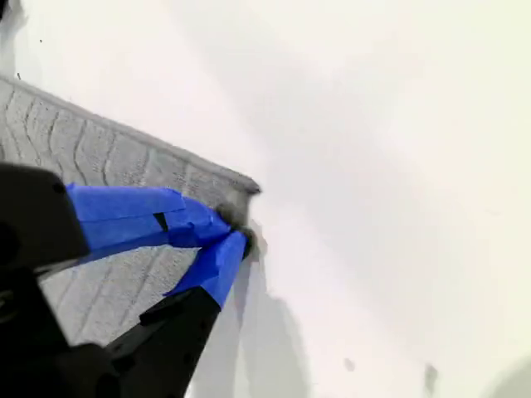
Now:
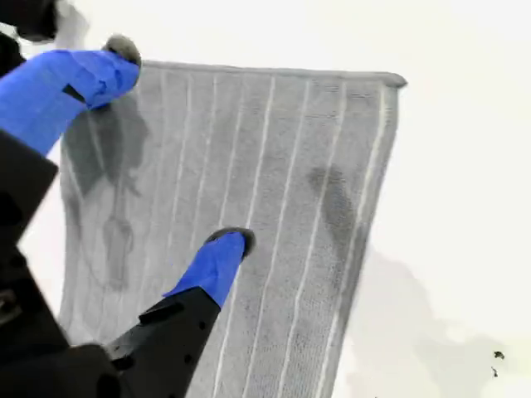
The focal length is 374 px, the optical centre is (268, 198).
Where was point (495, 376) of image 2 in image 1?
out of view
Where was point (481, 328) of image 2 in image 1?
out of view
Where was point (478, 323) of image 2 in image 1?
out of view
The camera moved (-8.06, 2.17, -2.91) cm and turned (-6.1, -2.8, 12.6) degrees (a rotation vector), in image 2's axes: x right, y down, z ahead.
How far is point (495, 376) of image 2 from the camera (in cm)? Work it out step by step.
Match in image 1: out of view, so can't triangulate
Depth by eye ~ 16.3 cm
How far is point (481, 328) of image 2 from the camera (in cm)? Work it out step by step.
Match in image 1: out of view, so can't triangulate
Depth by eye ~ 16.6 cm
